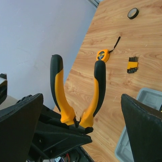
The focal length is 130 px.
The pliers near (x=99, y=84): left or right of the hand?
right
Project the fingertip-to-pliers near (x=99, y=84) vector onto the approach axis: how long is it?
0.9 cm
